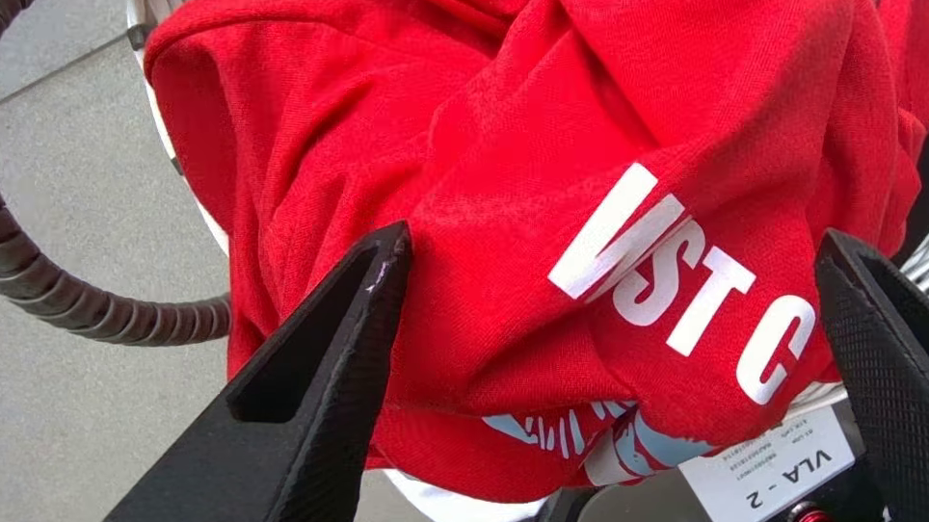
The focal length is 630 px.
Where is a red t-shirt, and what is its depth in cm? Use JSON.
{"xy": [539, 156], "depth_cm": 12.4}
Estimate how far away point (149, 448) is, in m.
0.560
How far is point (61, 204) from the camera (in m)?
0.483
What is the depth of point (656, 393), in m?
0.129
